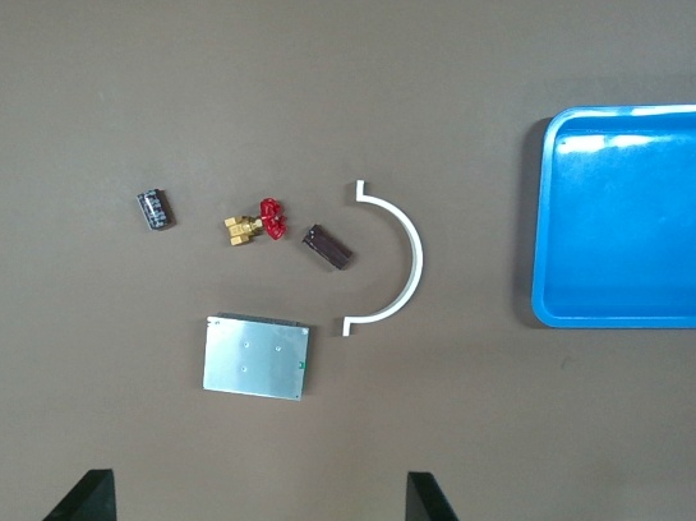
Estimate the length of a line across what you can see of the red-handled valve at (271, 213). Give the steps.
Actual size ≈ 4.7 cm
Opposite edges: (267, 200), (279, 236)
Apparent size = √((279 - 267)² + (236 - 200)²) = 38 px
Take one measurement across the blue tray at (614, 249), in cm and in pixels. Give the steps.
Actual size ≈ 26.3 cm
Opposite edges: (614, 107), (614, 327)
Apparent size = 327 - 107 = 220 px
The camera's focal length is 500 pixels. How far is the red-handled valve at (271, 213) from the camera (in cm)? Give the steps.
Depth = focal length × actual size / apparent size = 500 × 4.7 / 38 = 61.8 cm
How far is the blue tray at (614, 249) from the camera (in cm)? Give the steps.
Depth = focal length × actual size / apparent size = 500 × 26.3 / 220 = 59.8 cm
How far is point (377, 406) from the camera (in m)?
0.683
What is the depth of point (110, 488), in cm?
15.0
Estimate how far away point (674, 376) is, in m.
0.655
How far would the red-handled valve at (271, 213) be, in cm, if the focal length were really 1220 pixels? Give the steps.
Depth = focal length × actual size / apparent size = 1220 × 4.7 / 38 = 150.9 cm
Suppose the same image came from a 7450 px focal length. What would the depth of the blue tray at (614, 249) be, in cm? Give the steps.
Depth = focal length × actual size / apparent size = 7450 × 26.3 / 220 = 890.6 cm
